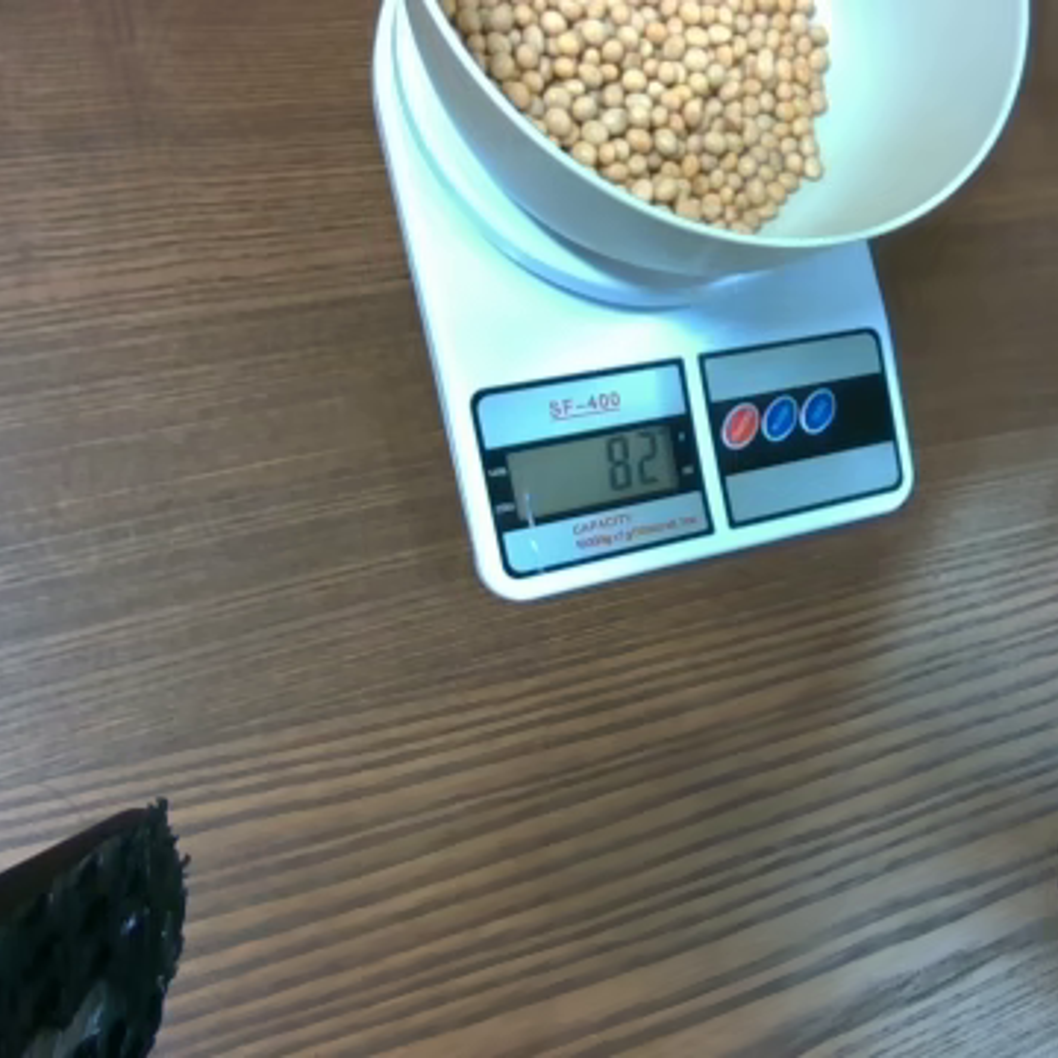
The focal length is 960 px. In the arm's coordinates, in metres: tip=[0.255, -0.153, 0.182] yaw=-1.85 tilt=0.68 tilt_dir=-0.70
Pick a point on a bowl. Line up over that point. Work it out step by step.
Bowl: pixel (927, 54)
Going straight down, the gripper lands at: (439, 742)
Error right in the picture ≈ 0.125 m
Error up in the picture ≈ 0.199 m
Picture right, in the arm's axes = (cos(yaw), sin(yaw)) = (cos(-1.85), sin(-1.85)) = (-0.276, -0.961)
Picture up, in the arm's axes = (-sin(yaw), cos(yaw)) = (0.961, -0.276)
Move = error right * picture right + error up * picture up = 0.125 * (-0.276, -0.961) + 0.199 * (0.961, -0.276) = (0.157, -0.175) m
New position = tip + move = (0.255, -0.153) + (0.157, -0.175) = (0.412, -0.328) m
Distance to move = sqrt(0.157^2 + (-0.175)^2) = 0.235 m
Lined up already (within 0.02 m)? 0.235 >= 0.02, so no
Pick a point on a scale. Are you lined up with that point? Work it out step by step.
Scale: pixel (674, 409)
Going straight down, the gripper lands at: (439, 742)
Error right in the picture ≈ 0.066 m
Error up in the picture ≈ 0.101 m
Picture right, in the arm's axes = (cos(yaw), sin(yaw)) = (cos(-1.85), sin(-1.85)) = (-0.276, -0.961)
Picture up, in the arm's axes = (-sin(yaw), cos(yaw)) = (0.961, -0.276)
Move = error right * picture right + error up * picture up = 0.066 * (-0.276, -0.961) + 0.101 * (0.961, -0.276) = (0.079, -0.091) m
New position = tip + move = (0.255, -0.153) + (0.079, -0.091) = (0.334, -0.244) m
Distance to move = sqrt(0.079^2 + (-0.091)^2) = 0.121 m
Lined up (within 0.02 m)? 0.121 >= 0.02, so no
